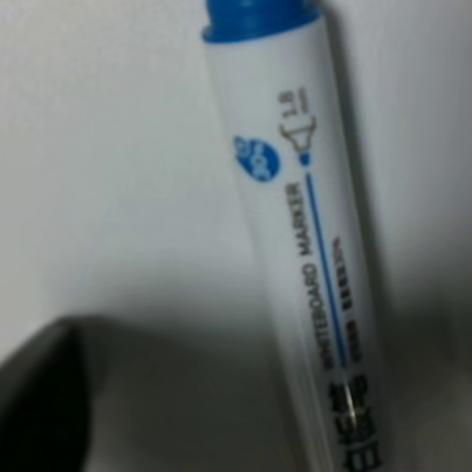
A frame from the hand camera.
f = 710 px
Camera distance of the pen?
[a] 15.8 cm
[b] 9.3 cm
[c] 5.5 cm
b
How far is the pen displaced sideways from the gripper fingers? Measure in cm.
right 0.3 cm
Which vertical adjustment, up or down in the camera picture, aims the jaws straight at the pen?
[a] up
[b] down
a
